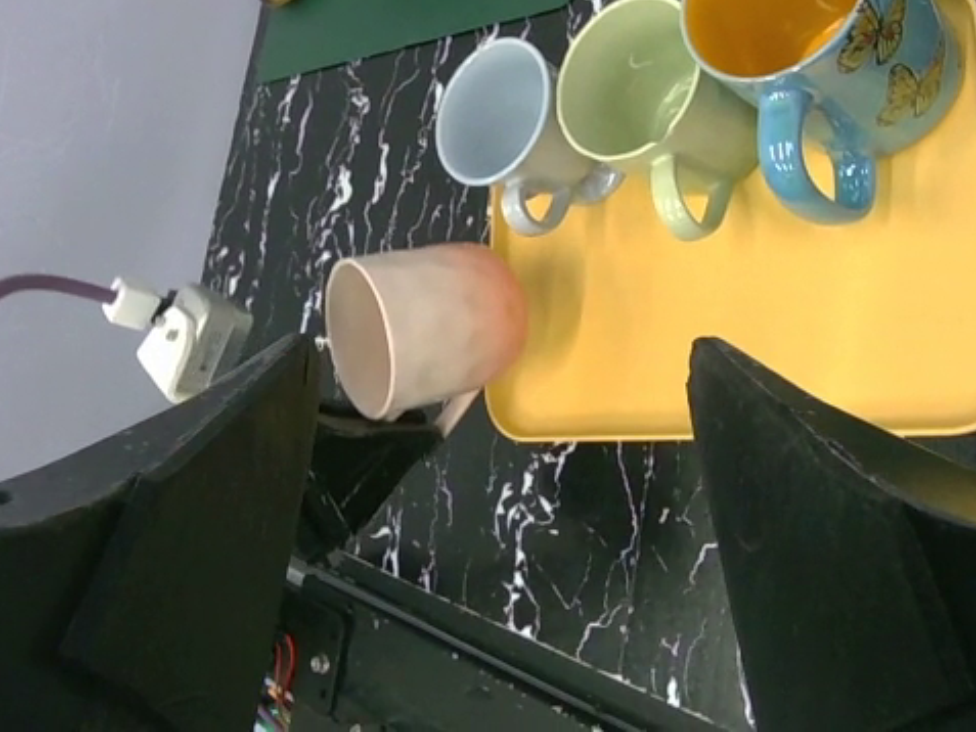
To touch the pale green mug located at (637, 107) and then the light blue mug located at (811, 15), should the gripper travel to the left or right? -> right
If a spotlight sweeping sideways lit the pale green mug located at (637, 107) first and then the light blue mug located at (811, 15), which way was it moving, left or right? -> right
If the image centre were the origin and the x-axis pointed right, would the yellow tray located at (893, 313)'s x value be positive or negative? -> positive
